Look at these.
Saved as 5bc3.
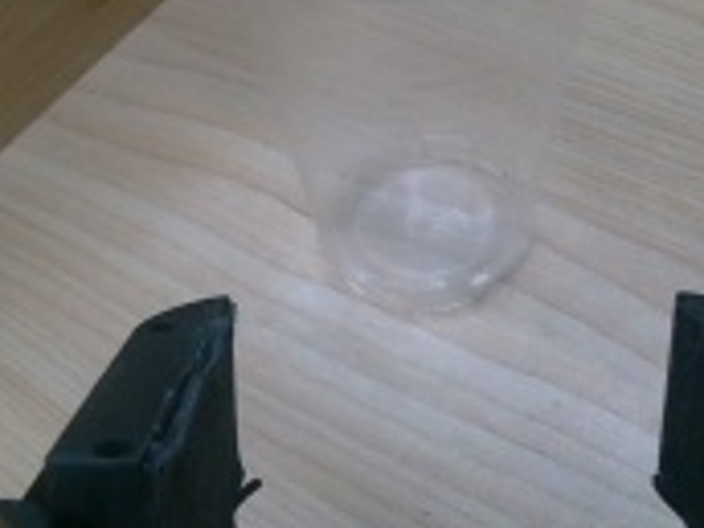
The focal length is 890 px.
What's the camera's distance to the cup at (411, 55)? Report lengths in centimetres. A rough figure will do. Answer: Around 14 centimeters.
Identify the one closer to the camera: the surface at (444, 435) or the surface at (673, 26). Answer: The surface at (444, 435).
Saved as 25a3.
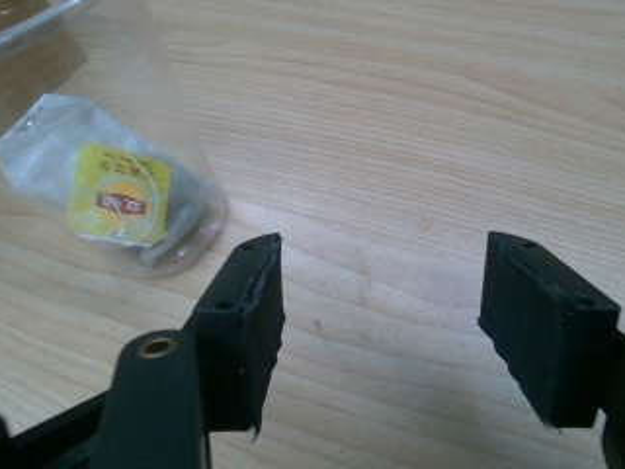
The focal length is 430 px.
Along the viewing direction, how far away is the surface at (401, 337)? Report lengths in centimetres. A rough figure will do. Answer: Around 13 centimeters.
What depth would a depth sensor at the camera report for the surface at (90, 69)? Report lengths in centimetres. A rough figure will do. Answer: Around 24 centimeters.
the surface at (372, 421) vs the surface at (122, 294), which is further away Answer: The surface at (122, 294).
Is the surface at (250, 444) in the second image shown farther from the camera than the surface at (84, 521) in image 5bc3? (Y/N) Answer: Y.
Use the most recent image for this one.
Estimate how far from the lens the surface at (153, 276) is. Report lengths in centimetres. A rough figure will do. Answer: Around 16 centimeters.
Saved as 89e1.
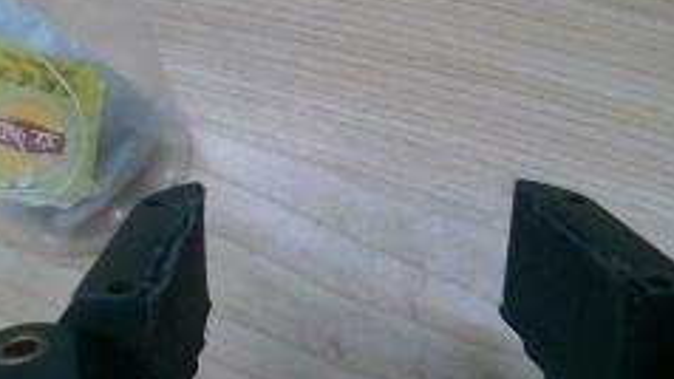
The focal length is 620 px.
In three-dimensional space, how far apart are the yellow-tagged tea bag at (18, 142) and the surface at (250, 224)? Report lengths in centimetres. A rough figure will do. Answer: Around 5 centimeters.
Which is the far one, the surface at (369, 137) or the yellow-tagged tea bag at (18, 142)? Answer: The surface at (369, 137).
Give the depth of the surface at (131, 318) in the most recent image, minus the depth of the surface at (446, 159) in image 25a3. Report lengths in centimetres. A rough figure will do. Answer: -10 centimeters.
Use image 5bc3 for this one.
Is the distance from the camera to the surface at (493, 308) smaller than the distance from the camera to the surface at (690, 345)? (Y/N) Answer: N.
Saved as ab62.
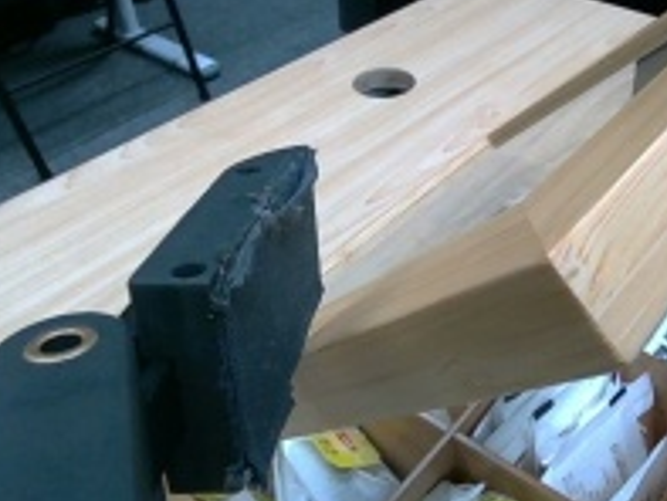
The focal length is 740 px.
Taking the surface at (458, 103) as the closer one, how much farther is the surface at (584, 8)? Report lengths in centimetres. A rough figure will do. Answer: Around 12 centimeters.
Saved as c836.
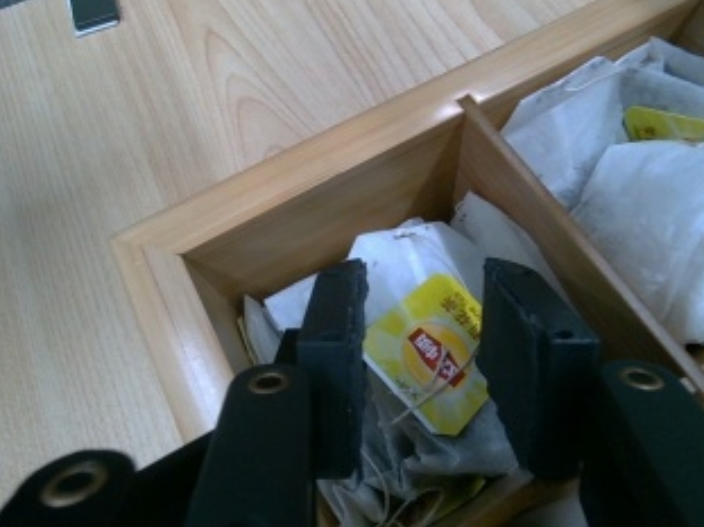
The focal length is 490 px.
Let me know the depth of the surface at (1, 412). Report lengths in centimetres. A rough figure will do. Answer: Around 17 centimeters.
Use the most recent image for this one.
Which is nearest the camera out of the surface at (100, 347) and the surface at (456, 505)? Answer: The surface at (456, 505).
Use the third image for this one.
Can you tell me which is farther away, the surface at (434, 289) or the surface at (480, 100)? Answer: The surface at (480, 100).
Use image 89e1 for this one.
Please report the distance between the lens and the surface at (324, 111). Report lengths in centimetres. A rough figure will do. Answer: Around 15 centimeters.
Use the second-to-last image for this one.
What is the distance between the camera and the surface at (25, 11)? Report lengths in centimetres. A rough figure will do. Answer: Around 225 centimeters.
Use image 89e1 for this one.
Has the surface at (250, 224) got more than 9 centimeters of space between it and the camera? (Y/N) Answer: Y.
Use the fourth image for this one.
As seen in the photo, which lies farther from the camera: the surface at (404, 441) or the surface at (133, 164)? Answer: The surface at (133, 164).
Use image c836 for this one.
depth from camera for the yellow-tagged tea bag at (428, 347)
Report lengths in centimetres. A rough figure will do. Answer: Around 10 centimeters.
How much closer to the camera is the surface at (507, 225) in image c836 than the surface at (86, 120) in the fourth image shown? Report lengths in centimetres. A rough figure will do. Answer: 180 centimeters.
